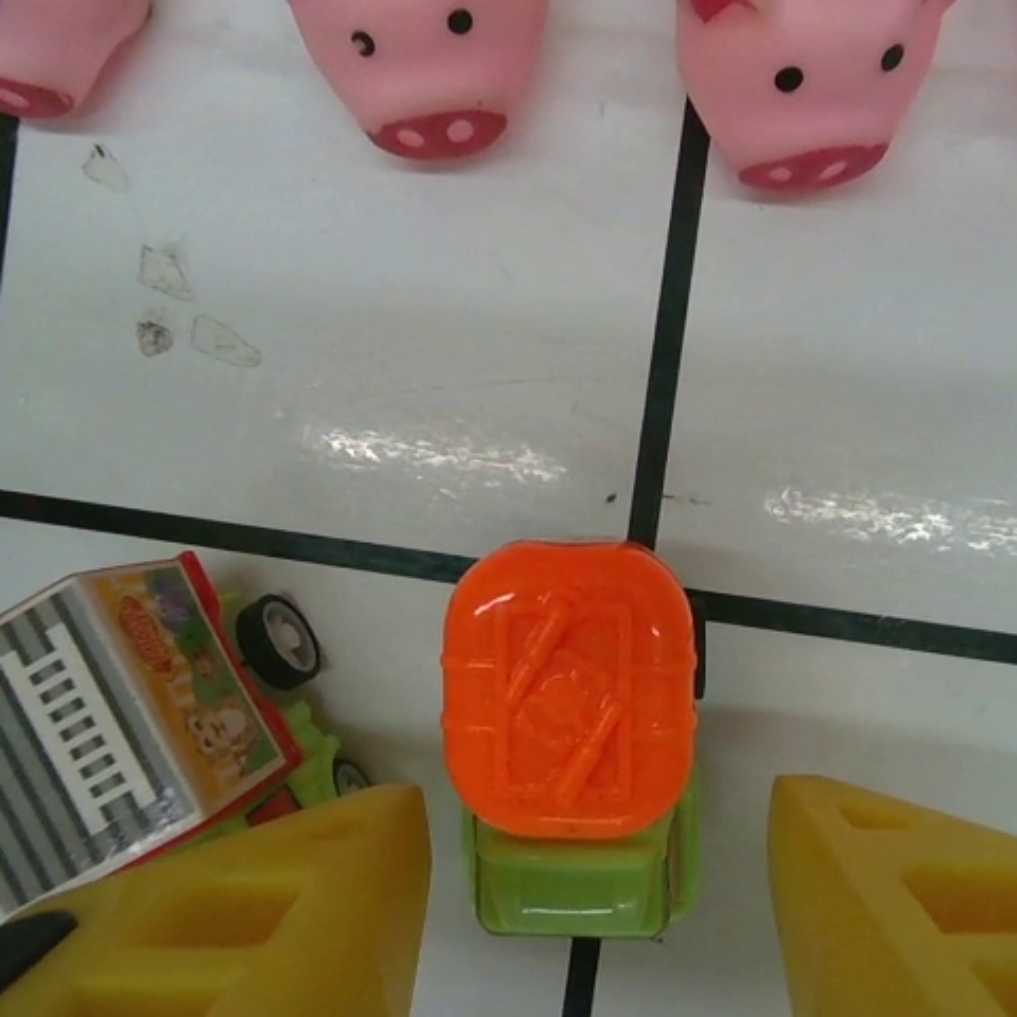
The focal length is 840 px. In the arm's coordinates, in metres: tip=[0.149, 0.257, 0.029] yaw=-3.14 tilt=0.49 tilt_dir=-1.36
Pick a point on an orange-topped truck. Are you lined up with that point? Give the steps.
Orange-topped truck: at (571, 710)
Where the gripper would land: (596, 826)
Offset right in the image ≈ 0.000 m
Offset up in the image ≈ 0.017 m
Image right, in the arm's axes = (cos(yaw), sin(yaw)) = (cos(-3.14), sin(-3.14)) = (-1.000, -0.002)
Image up, in the arm's axes = (-sin(yaw), cos(yaw)) = (0.002, -1.000)
Move = offset right * image right + offset up * image up = 0.000 * (-1.000, -0.002) + 0.017 * (0.002, -1.000) = (0.000, -0.017) m
New position = tip + move = (0.149, 0.257) + (0.000, -0.017) = (0.149, 0.240) m
Length of the move = sqrt(0.000^2 + (-0.017)^2) = 0.017 m
Lined up (within 0.02 m)? 0.017 < 0.02, so yes
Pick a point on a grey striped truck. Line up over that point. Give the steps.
Grey striped truck: at (92, 729)
Where the gripper would land: (596, 826)
Offset right in the image ≈ -0.049 m
Offset up in the image ≈ 0.014 m
Image right, in the arm's axes = (cos(yaw), sin(yaw)) = (cos(-3.14), sin(-3.14)) = (-1.000, -0.002)
Image up, in the arm's axes = (-sin(yaw), cos(yaw)) = (0.002, -1.000)
Move = offset right * image right + offset up * image up = -0.049 * (-1.000, -0.002) + 0.014 * (0.002, -1.000) = (0.049, -0.014) m
New position = tip + move = (0.149, 0.257) + (0.049, -0.014) = (0.198, 0.243) m
Length of the move = sqrt(0.049^2 + (-0.014)^2) = 0.051 m
Lined up before the move (within 0.02 m)? 0.051 >= 0.02, so no
